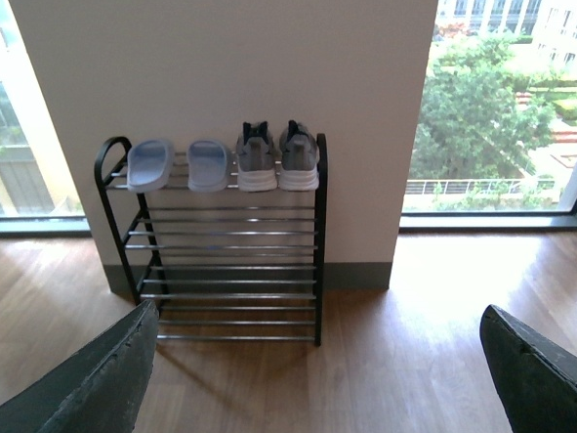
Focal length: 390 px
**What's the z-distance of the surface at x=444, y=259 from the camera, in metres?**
1.352 metres from the camera.

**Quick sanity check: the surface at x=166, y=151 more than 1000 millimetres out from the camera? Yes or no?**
No

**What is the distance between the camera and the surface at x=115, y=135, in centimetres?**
I'd estimate 92.7 centimetres.

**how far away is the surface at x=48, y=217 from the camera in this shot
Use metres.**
Close to 1.550 metres.

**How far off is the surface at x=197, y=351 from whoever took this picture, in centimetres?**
The depth is 100.7 centimetres.

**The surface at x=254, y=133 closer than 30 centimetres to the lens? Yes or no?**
No

